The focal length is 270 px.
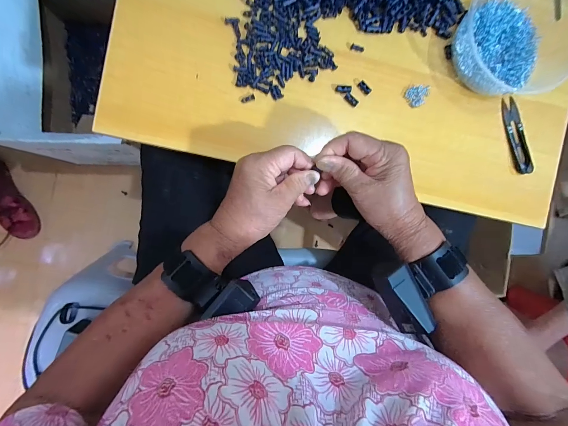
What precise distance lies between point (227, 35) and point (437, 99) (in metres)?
0.276

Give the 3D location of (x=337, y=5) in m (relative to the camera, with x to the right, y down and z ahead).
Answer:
(0.065, -0.251, 0.330)

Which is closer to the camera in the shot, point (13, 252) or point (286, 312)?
point (286, 312)

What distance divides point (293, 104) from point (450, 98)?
0.673 feet

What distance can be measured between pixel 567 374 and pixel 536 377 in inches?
31.69

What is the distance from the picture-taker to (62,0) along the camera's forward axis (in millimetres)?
687

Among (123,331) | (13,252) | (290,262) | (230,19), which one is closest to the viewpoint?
(123,331)

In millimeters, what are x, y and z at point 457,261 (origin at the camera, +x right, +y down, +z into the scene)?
(163, 46, 258)

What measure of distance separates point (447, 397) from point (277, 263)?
299mm

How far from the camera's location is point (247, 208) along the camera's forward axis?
260 mm

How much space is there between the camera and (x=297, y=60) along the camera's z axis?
0.332 meters

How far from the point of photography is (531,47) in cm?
34.7

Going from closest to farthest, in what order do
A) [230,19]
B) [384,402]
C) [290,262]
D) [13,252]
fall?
1. [384,402]
2. [230,19]
3. [290,262]
4. [13,252]

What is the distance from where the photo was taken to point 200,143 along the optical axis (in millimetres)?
328

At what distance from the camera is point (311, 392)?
0.614 ft

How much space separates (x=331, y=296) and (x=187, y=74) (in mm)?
303

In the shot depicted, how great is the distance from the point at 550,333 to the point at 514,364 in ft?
2.547

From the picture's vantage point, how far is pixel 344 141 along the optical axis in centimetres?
27.5

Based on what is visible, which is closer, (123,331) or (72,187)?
(123,331)

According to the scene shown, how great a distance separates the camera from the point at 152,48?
1.025 feet

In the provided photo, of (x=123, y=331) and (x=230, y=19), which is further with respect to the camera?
(x=230, y=19)

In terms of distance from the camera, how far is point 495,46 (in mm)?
342

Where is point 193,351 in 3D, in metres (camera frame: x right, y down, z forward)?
(-0.065, 0.099, 0.195)
